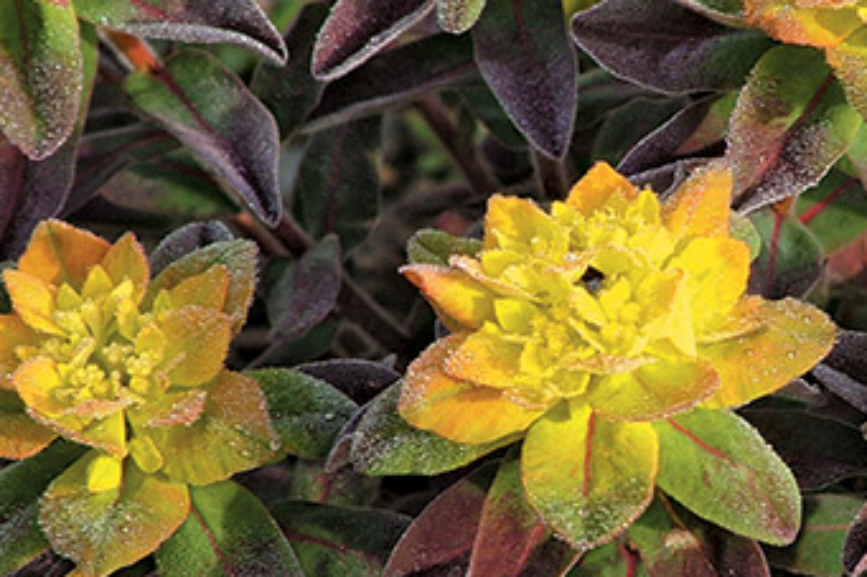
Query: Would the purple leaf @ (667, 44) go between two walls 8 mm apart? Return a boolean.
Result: False
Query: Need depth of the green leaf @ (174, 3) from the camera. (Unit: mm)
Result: 628 mm
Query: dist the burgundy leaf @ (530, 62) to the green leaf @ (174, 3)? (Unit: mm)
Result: 82 mm
